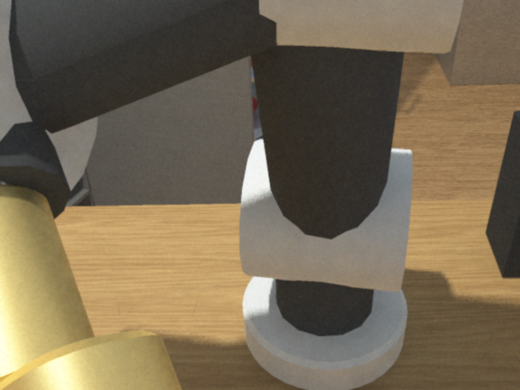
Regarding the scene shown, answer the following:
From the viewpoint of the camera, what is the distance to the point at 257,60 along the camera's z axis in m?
0.313

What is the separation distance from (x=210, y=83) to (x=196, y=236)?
1.940 feet

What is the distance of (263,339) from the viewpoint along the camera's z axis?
0.489 metres

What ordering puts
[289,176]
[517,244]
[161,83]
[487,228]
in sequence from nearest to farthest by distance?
1. [161,83]
2. [289,176]
3. [517,244]
4. [487,228]

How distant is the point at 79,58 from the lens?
246 millimetres

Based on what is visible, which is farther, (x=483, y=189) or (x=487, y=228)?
(x=483, y=189)

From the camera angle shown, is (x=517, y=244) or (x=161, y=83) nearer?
(x=161, y=83)

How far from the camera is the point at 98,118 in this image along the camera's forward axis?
1.297 m

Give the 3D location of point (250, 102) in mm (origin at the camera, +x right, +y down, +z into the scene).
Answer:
(-18, -174, 1182)

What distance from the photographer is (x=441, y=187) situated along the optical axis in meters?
1.868

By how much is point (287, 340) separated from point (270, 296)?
4.8cm

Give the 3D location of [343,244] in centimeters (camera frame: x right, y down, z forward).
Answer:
(5.6, 3.3, 41.7)

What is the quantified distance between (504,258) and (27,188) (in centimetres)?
45.8

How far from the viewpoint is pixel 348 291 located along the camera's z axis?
1.515 feet

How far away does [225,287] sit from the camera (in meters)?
0.584

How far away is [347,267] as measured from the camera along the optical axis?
42.6 cm

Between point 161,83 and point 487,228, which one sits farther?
point 487,228

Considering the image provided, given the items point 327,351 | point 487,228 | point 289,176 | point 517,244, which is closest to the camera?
point 289,176

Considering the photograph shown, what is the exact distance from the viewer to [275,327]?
0.497 metres

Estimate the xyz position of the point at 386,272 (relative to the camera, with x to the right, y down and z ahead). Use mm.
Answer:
(85, 52, 422)

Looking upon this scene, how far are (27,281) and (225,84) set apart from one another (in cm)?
97.4

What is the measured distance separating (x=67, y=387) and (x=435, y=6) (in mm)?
184
